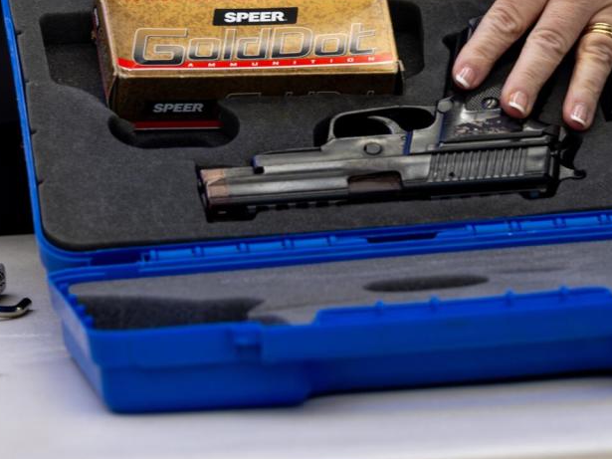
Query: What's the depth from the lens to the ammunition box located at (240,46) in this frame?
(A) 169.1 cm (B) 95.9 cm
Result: B
